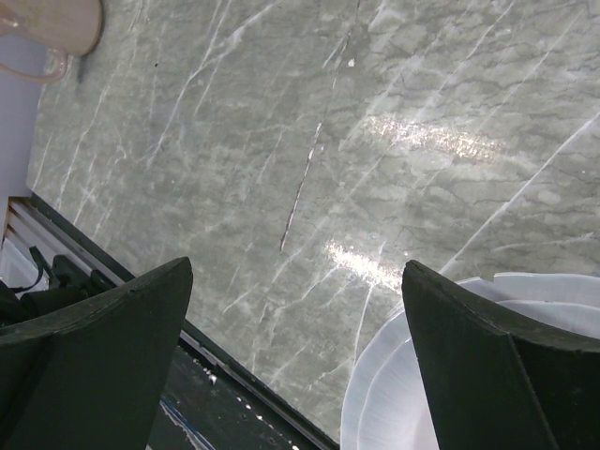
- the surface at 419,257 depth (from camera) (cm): 23
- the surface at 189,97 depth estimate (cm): 35
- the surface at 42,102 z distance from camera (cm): 54
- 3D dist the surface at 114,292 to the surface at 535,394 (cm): 10
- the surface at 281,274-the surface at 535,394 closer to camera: surface at 535,394
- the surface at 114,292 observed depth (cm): 10
